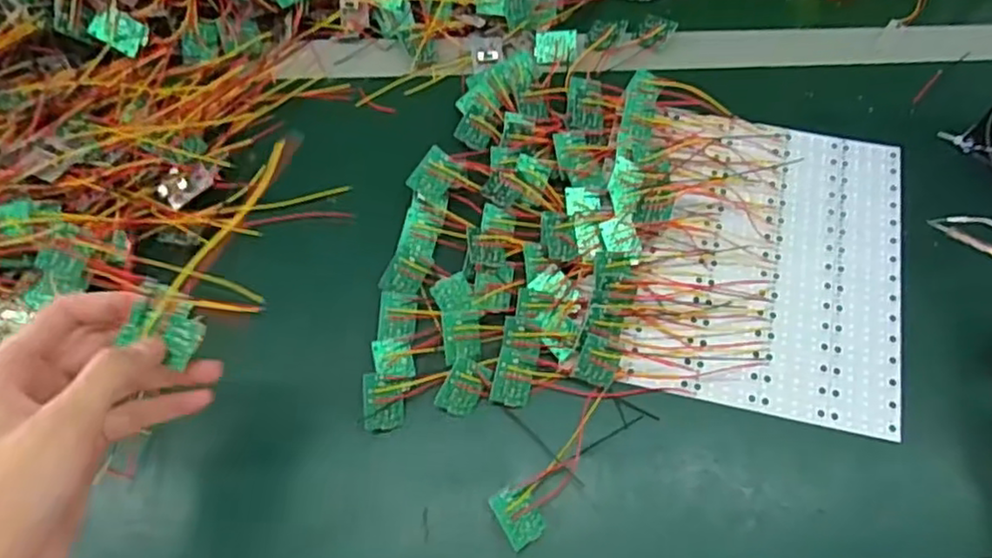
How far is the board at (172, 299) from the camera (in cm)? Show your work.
Edges: (299, 143), (117, 340)
True span ≈ 14.0 cm
Apparent span = sqrt((299 - 117)^2 + (340 - 143)^2) = 268 px
Focal length ≈ 670 px
Distance from the camera = focal length * true span / apparent span = 670 * 14.0 / 268 = 35.0 cm
